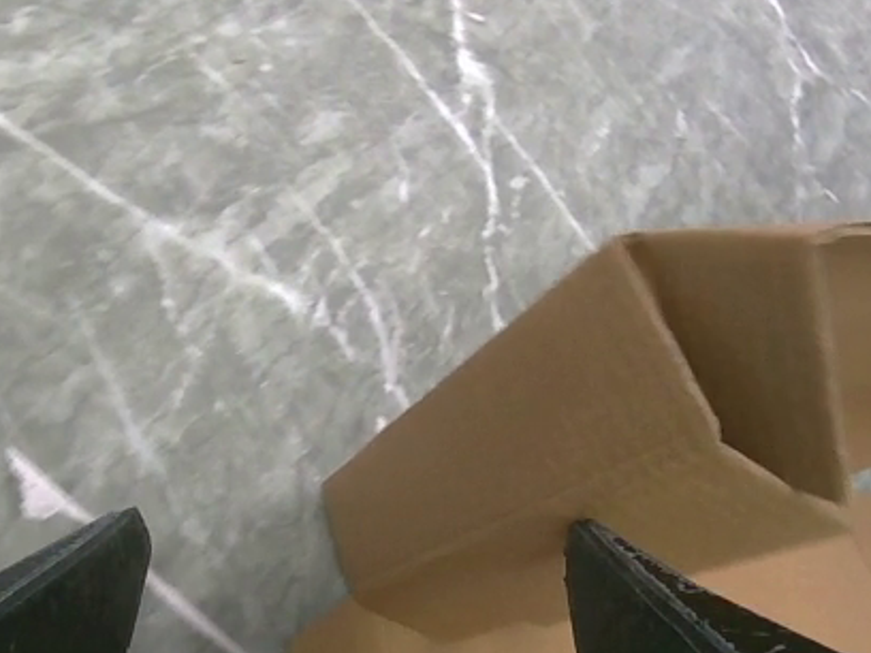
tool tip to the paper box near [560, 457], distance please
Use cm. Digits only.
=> 3.9
